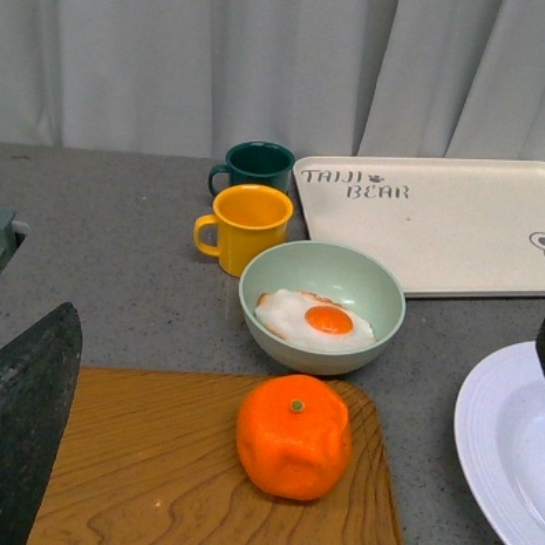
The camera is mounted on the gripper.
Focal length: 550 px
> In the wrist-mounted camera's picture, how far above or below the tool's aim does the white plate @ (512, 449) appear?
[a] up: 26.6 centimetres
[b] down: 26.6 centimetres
[b] down: 26.6 centimetres
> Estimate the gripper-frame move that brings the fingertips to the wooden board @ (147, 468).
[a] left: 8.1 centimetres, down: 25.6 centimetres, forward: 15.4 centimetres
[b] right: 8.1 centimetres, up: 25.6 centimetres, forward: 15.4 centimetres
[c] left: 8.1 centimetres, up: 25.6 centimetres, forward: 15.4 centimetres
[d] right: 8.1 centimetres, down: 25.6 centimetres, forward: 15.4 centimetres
[a] left: 8.1 centimetres, down: 25.6 centimetres, forward: 15.4 centimetres
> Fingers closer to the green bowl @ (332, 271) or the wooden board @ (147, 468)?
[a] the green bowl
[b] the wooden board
[b] the wooden board
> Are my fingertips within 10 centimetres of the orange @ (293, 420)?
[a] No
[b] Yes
[a] No
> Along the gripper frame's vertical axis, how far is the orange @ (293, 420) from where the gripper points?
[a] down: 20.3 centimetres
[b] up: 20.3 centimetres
[a] down: 20.3 centimetres
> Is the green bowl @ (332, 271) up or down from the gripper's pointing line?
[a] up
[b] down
[b] down
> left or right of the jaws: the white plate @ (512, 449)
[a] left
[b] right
[b] right
